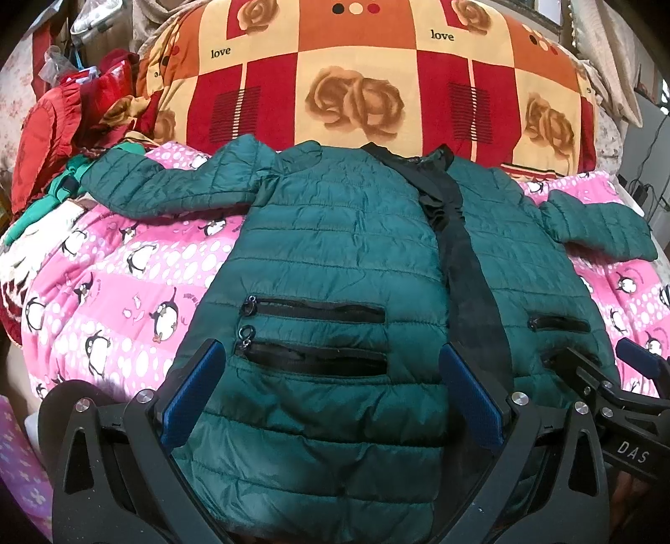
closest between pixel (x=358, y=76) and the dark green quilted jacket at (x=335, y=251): the dark green quilted jacket at (x=335, y=251)
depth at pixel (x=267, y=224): 26.8 centimeters
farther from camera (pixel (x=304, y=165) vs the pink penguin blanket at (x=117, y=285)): pixel (x=304, y=165)
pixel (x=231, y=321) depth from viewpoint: 19.3 centimeters
